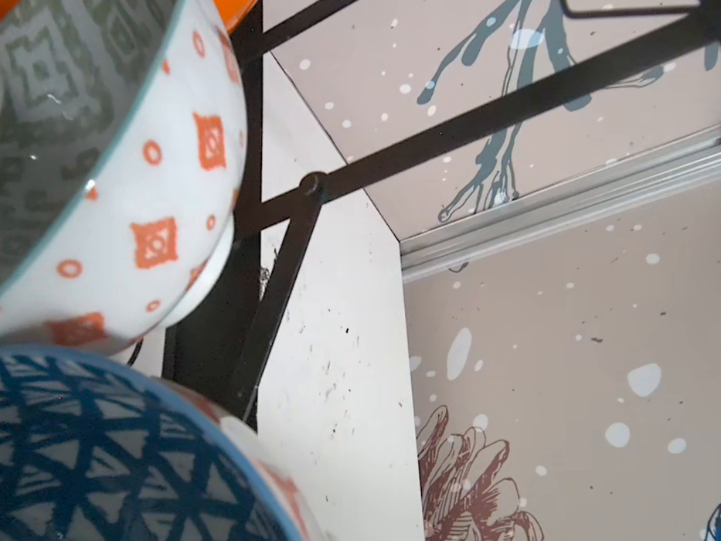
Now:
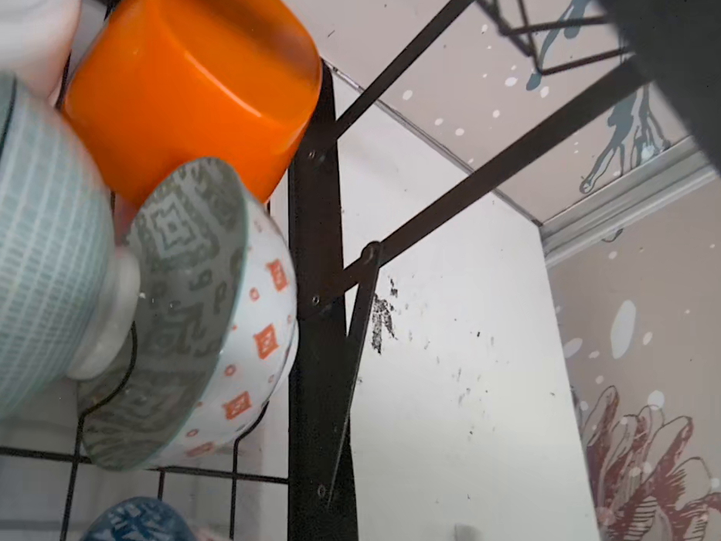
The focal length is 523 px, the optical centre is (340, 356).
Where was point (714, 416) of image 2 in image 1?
[527, 442]
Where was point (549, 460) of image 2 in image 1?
[394, 469]
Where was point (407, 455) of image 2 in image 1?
[275, 446]
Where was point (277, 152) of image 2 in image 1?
hidden
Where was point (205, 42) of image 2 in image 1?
out of view
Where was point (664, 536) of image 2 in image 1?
out of view
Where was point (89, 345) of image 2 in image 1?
out of view
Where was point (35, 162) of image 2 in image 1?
out of view
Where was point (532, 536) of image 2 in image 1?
out of view
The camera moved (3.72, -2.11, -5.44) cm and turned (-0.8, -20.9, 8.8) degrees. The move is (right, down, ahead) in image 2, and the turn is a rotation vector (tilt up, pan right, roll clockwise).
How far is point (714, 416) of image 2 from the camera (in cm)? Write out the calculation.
Same point in image 1: (527, 442)
Lens distortion: small
Without the rotation = (527, 442) rotated by (0.8, 20.9, -8.8) degrees = (801, 401)
Parallax in x = 801 - 714 = 87 px
Pixels from centre = 801 - 340 = 461 px
Depth = (focal length · move right - pixels from centre · move ahead) / parallax = (523 · 3.72 - 461 · (-5.44)) / 87 = (1945.56 - (-2507.84)) / 87 = 4453.4 / 87 = 51.2 cm
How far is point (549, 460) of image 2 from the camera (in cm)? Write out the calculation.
Same point in image 1: (394, 469)
Lens distortion: small, but non-square pixels can throw off triangulation
Depth ≈ 49.2 cm
